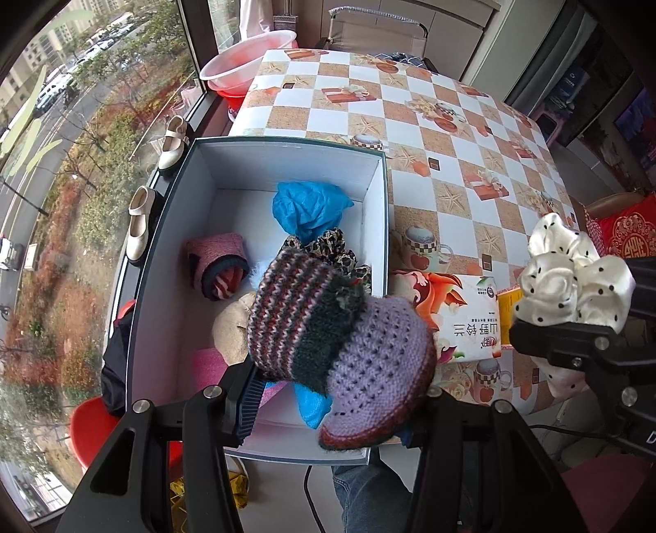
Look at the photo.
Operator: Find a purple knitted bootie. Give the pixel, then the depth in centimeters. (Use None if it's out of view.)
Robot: (349,332), 7.5cm
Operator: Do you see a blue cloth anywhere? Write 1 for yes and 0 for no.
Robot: 1
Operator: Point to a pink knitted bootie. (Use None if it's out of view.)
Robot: (217,267)
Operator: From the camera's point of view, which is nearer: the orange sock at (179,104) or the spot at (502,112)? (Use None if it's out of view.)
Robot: None
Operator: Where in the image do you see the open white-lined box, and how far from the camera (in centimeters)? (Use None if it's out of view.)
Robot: (377,197), 23.8cm
